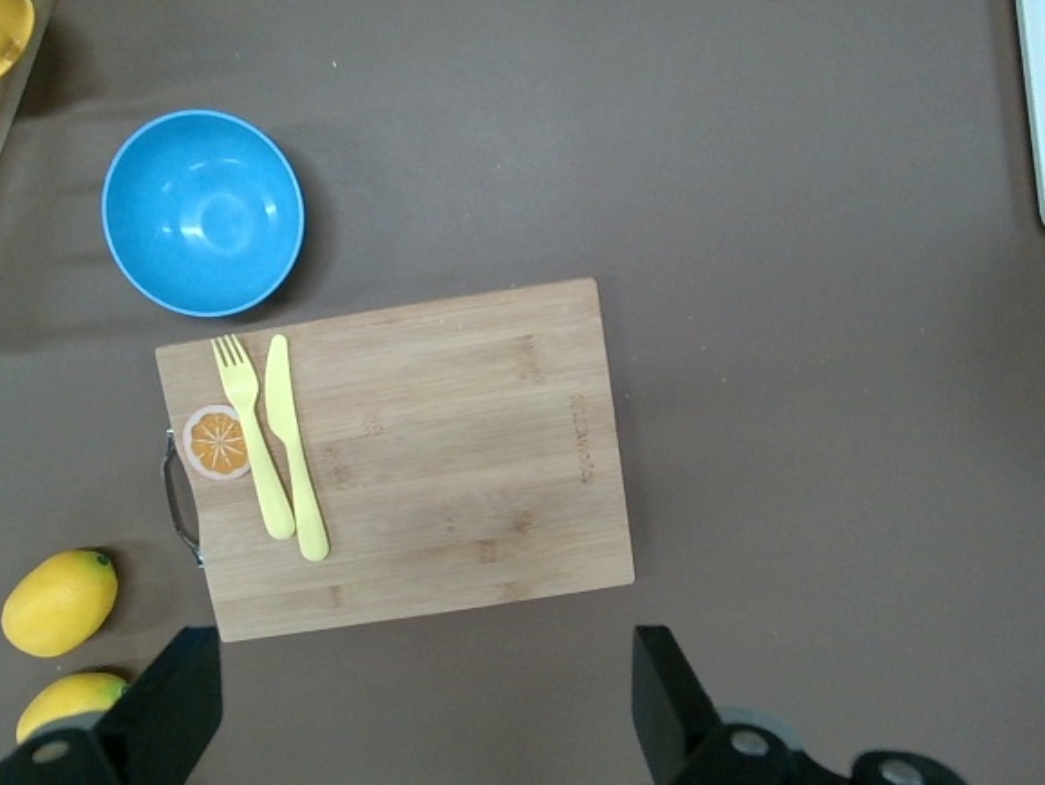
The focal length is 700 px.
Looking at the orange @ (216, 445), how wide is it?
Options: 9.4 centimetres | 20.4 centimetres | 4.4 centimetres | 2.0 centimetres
4.4 centimetres
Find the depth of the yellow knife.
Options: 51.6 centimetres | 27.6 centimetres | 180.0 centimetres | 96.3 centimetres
51.6 centimetres
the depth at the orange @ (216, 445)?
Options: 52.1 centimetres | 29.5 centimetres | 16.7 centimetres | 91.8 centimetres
52.1 centimetres
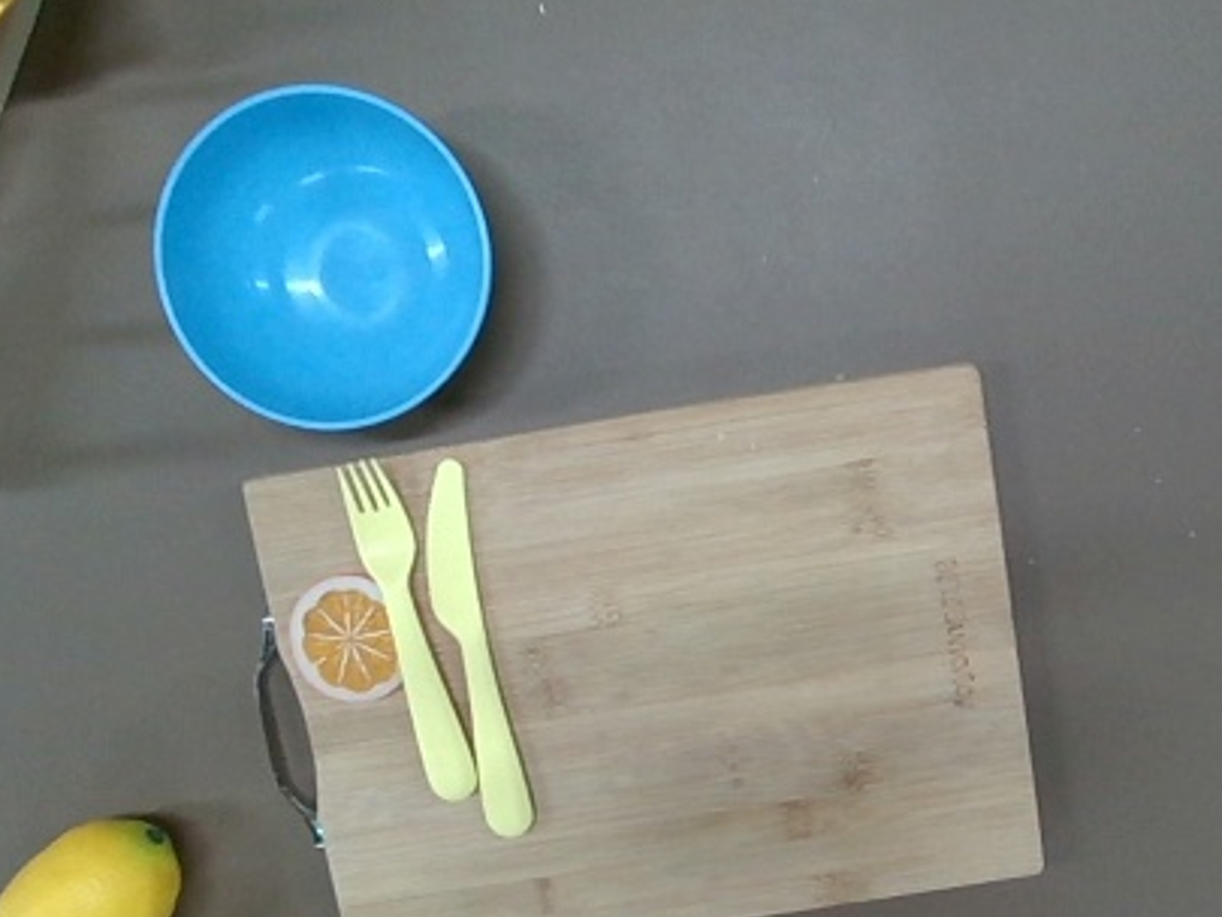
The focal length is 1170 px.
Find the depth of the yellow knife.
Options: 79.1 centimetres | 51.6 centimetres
51.6 centimetres
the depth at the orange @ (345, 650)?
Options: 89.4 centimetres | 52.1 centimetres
52.1 centimetres
